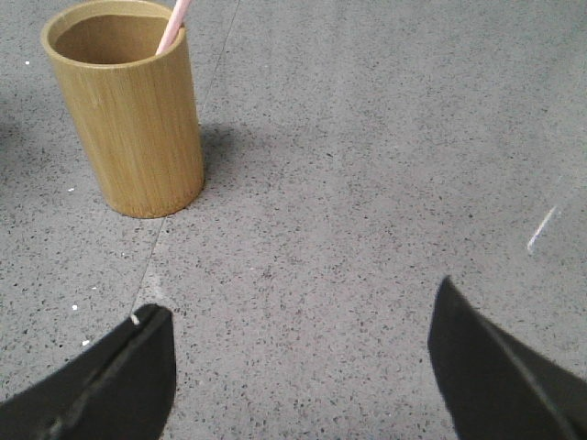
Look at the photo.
In the left-right direction, the bamboo cylinder is displaced from the claw by 4 in left.
The gripper's remaining advance to be level with the bamboo cylinder is 7 in.
